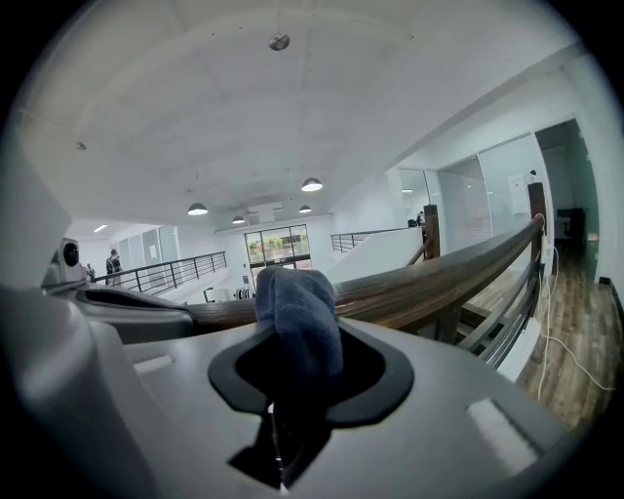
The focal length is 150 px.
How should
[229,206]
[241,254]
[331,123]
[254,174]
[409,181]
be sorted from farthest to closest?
1. [241,254]
2. [229,206]
3. [254,174]
4. [409,181]
5. [331,123]

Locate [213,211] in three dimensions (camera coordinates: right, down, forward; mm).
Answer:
(-4392, -1441, 5349)

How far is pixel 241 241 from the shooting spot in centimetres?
682.0

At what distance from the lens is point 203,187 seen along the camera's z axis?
3728mm

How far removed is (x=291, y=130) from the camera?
2.66 metres

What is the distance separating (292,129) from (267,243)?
549.3 centimetres

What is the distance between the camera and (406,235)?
172.3 cm

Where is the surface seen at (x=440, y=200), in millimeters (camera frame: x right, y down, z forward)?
(2946, -1105, 2851)

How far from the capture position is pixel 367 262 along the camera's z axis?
65.62 inches

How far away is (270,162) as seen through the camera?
3611 mm

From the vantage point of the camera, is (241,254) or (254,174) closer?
(254,174)

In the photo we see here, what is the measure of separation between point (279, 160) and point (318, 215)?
12.311ft

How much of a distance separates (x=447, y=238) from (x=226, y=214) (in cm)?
806.9

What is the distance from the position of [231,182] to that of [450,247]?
638.9 cm

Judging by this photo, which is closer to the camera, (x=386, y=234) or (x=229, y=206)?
(x=386, y=234)

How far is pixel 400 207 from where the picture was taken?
2.68 meters

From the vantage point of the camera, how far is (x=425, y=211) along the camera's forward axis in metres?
1.72
